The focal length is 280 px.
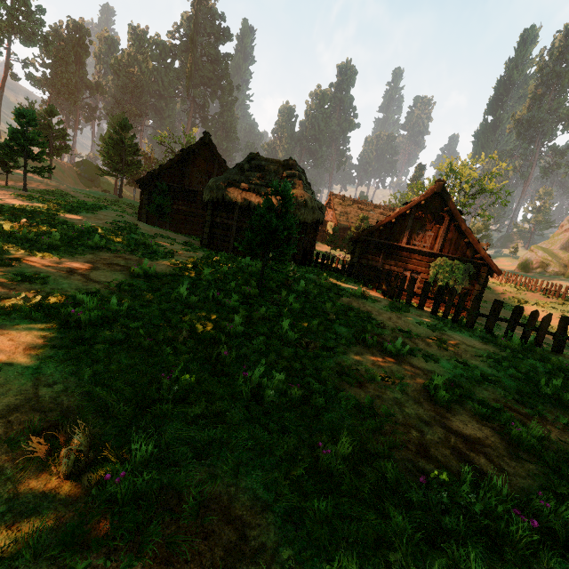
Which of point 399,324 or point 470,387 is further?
point 399,324

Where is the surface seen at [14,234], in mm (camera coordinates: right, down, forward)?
(-8640, -1608, 9109)

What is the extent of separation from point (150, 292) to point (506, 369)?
369 inches

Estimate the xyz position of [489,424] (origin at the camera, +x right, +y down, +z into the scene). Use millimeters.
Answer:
(3506, 2396, 4867)

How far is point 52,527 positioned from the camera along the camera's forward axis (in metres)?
2.18

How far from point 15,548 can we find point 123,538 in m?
0.69

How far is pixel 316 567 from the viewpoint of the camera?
2318 mm

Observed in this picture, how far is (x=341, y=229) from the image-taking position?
42.8 m

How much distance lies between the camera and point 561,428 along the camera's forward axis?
17.0 ft

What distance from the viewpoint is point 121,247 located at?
11.3 meters

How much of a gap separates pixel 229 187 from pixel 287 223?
10183mm

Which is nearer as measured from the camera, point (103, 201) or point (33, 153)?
point (33, 153)

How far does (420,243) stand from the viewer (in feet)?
62.4

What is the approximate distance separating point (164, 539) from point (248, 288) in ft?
23.3

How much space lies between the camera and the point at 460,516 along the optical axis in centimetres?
304

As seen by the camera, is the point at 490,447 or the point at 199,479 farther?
the point at 490,447

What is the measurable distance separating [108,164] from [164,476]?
45.2 metres

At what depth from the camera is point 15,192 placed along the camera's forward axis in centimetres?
1756

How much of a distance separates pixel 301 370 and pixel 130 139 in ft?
126

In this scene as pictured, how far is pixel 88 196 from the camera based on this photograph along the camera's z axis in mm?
29828

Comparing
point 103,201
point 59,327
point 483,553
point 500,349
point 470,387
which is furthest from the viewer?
point 103,201

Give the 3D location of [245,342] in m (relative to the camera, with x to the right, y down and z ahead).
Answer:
(-0.79, 1.18, 5.79)

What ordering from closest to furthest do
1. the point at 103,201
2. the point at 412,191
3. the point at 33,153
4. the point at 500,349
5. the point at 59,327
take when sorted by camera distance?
the point at 59,327 → the point at 500,349 → the point at 33,153 → the point at 103,201 → the point at 412,191
